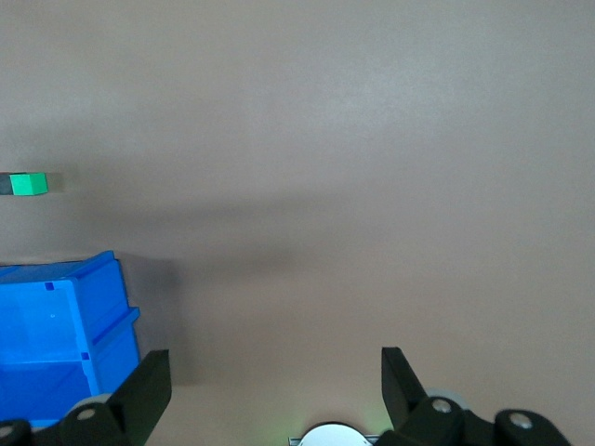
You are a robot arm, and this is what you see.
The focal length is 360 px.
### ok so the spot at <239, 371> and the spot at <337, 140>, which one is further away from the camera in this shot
The spot at <239, 371>

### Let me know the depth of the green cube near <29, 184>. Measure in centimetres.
60.7 centimetres

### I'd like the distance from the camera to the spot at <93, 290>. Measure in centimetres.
58.4 centimetres

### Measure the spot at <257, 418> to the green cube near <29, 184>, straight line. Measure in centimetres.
60.6 centimetres

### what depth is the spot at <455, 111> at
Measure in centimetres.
55.5 centimetres

